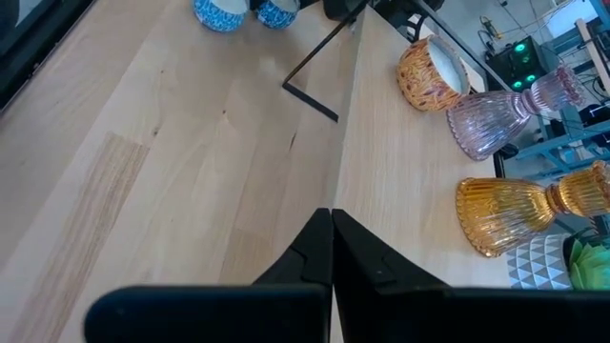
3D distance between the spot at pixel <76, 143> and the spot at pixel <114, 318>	261 millimeters.
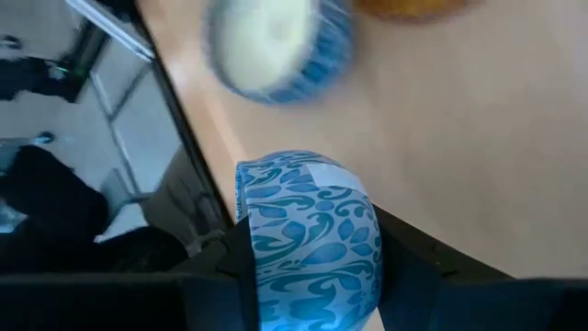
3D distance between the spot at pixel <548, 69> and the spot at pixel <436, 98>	33 millimeters.
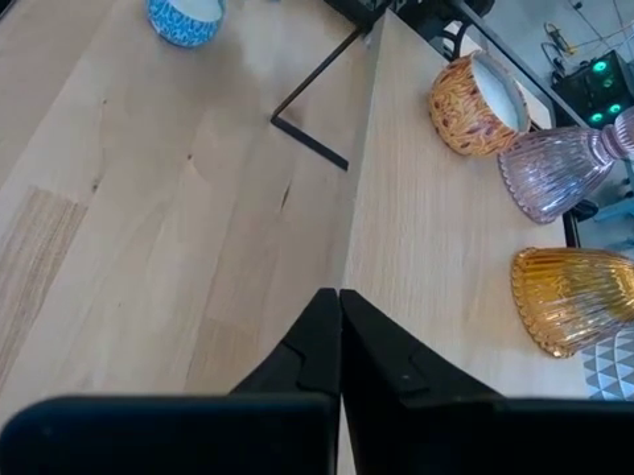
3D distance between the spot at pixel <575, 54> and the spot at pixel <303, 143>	4330 millimeters.
